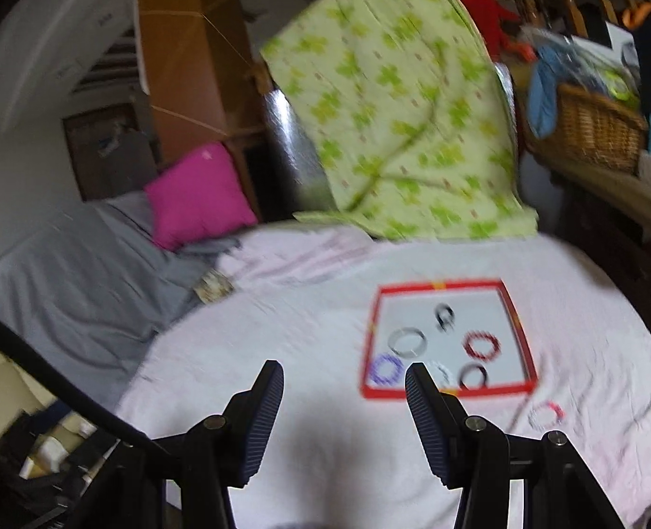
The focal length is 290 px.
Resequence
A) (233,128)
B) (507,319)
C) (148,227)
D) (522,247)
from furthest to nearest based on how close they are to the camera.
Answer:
(233,128)
(148,227)
(522,247)
(507,319)

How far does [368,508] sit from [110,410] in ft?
2.03

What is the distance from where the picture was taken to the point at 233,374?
1.676 ft

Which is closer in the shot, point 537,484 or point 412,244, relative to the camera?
point 537,484

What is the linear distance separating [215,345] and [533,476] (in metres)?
0.66

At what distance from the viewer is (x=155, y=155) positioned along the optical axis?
3798 mm

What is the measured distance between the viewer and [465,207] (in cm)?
88.0

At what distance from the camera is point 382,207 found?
1.01 metres

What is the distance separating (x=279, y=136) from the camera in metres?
1.17

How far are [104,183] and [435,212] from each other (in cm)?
468.8

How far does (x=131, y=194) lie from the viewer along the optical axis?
103.0cm

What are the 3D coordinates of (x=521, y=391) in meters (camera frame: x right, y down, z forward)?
(0.282, 0.177, 0.316)

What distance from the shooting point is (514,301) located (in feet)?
1.63

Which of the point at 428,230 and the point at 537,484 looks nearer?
the point at 537,484

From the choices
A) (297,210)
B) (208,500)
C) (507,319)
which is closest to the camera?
(208,500)

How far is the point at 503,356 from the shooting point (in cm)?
38.4

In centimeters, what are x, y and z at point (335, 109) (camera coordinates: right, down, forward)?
(3.1, -59.8, 100.3)

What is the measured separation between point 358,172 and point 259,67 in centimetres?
69.3

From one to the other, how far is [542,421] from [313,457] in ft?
1.07

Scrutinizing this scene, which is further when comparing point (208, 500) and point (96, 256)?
point (96, 256)

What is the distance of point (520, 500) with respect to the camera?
0.19 metres

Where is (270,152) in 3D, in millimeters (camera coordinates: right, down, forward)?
(-246, -499, 1207)

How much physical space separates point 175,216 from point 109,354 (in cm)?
51.4
